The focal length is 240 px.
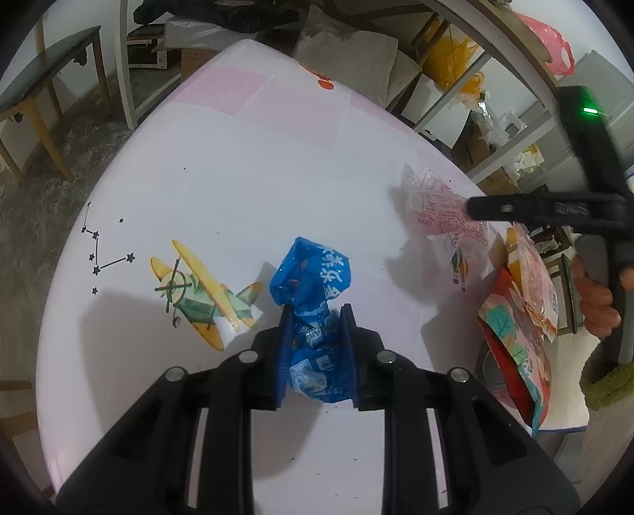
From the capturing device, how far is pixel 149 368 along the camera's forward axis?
105mm

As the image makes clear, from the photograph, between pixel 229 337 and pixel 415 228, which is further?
pixel 415 228

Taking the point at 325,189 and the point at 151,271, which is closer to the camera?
the point at 151,271

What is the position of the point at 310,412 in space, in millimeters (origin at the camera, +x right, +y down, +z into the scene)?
(-5, 101, 131)

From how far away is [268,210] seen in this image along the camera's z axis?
0.561 feet

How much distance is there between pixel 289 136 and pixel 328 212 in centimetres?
8.5

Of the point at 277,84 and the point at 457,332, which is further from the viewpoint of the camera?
the point at 277,84

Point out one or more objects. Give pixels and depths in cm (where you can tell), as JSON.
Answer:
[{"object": "clear wrapper", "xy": [440, 210]}, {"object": "crumpled blue wrapper", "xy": [313, 285], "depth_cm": 10.6}, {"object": "clear orange-printed packet", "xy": [531, 277]}, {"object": "red patterned bag", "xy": [515, 357], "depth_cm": 11.9}, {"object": "yellow plane", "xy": [198, 293], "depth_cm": 13.3}]

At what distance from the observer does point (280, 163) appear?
19.0 centimetres

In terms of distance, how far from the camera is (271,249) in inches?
6.35

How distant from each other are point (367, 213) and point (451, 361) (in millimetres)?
158

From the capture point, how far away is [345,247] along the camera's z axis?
0.18m

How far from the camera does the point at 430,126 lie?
1.12m

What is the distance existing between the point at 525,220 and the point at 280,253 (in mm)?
169

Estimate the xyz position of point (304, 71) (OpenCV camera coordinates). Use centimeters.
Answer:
(-1.8, -24.8, 26.5)

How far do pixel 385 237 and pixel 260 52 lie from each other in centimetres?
32.2

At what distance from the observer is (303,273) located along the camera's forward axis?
0.11 meters

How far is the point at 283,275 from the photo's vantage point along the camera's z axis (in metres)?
0.12
